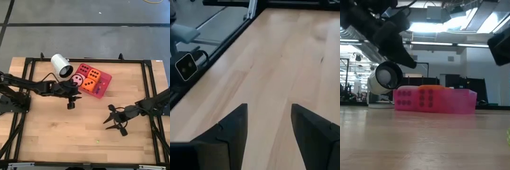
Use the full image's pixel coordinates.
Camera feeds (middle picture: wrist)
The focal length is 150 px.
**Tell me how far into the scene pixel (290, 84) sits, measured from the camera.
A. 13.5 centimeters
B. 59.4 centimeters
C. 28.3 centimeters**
C. 28.3 centimeters

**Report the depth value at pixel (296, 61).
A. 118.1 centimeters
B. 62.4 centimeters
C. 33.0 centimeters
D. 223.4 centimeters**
C. 33.0 centimeters

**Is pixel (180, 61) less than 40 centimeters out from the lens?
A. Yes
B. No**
A. Yes

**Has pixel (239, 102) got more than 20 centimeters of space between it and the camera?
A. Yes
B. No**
A. Yes

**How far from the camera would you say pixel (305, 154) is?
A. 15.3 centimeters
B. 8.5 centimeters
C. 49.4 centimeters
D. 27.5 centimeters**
B. 8.5 centimeters

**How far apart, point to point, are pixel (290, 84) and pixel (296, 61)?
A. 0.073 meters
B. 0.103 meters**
A. 0.073 meters

